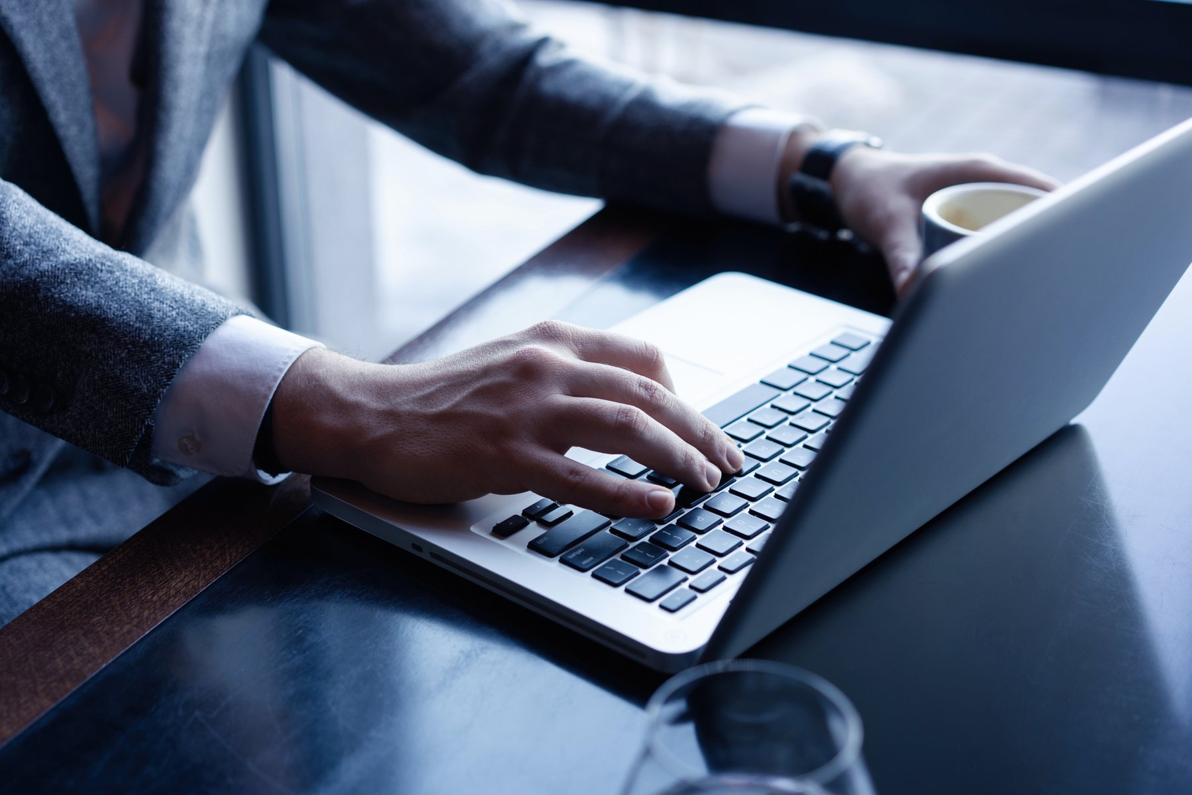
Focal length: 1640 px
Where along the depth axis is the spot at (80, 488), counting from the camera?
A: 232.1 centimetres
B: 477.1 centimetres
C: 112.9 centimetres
C: 112.9 centimetres
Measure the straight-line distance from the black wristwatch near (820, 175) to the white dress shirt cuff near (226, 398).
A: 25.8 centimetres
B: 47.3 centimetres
B: 47.3 centimetres
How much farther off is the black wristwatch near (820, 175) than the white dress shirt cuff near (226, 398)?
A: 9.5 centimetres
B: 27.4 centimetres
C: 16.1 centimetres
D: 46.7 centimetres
B: 27.4 centimetres
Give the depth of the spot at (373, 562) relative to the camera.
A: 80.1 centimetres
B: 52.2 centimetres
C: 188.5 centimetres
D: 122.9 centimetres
A: 80.1 centimetres
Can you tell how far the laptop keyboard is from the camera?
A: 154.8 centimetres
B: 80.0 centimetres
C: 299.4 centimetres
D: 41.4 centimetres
B: 80.0 centimetres
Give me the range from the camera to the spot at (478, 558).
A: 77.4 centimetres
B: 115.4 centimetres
A: 77.4 centimetres
